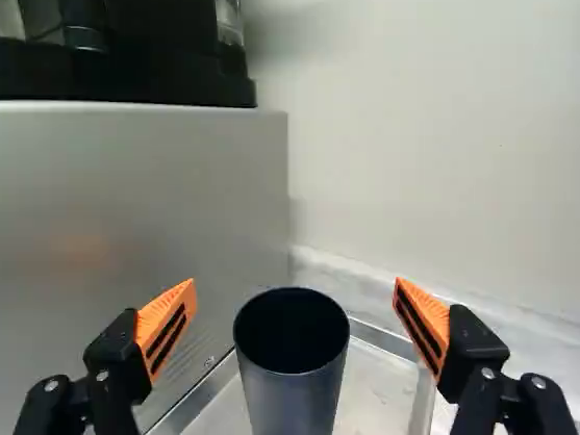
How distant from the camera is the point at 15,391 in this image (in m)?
0.143

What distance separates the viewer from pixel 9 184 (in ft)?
0.428

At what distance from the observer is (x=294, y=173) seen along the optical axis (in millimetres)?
432

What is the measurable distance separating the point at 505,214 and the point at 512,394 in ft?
0.875

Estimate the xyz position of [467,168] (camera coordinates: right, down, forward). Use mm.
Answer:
(214, -60, 299)

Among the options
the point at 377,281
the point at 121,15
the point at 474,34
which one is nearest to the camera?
the point at 121,15

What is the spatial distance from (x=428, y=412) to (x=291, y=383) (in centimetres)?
21.0

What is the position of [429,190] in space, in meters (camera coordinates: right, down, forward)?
(0.185, -0.035, 0.328)

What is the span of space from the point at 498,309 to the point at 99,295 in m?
0.432

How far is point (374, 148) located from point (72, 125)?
0.322 metres

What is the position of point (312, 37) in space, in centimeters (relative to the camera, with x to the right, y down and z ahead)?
(3.2, -25.0, 35.4)

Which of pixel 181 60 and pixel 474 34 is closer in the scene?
pixel 181 60

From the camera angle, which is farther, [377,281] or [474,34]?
[377,281]

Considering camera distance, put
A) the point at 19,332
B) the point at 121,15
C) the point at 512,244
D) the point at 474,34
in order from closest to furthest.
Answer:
the point at 19,332
the point at 121,15
the point at 474,34
the point at 512,244

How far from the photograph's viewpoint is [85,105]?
0.156 m

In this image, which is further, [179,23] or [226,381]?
[226,381]

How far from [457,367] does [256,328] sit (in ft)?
0.511

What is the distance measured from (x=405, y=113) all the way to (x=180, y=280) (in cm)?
32.7

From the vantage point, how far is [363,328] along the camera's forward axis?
37.0cm

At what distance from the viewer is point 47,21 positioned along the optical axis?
6.89 inches

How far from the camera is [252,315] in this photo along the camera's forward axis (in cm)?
21.1

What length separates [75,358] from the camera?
17.1 centimetres

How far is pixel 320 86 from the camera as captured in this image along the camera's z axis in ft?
1.204
